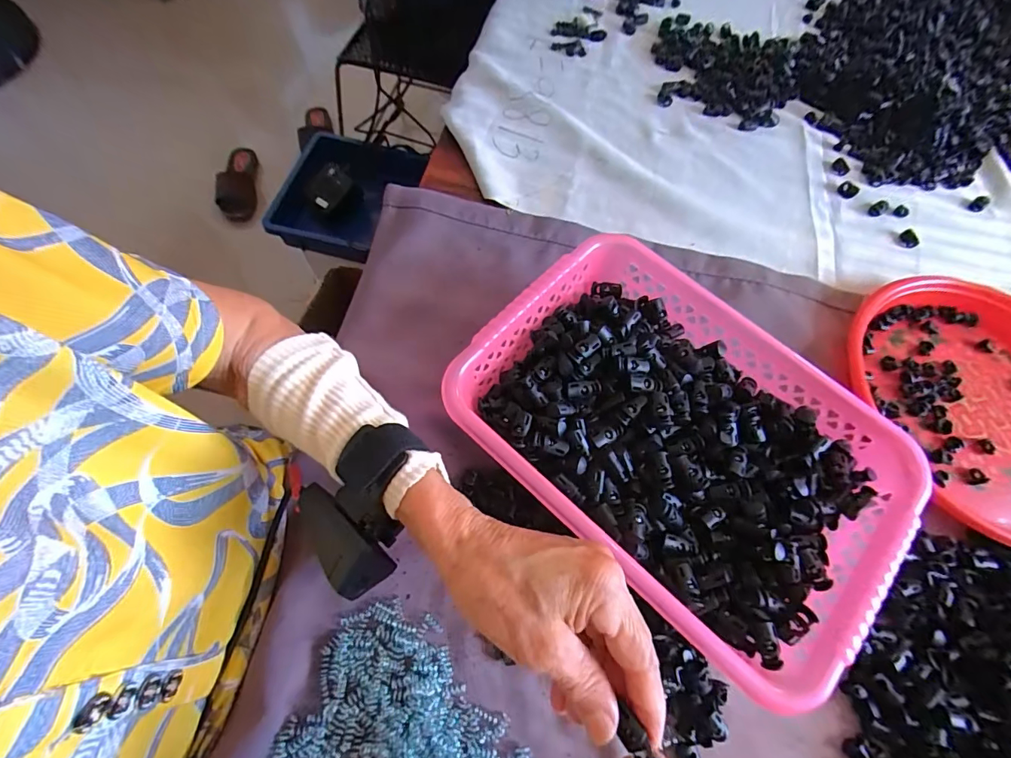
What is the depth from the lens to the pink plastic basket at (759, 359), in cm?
34.8
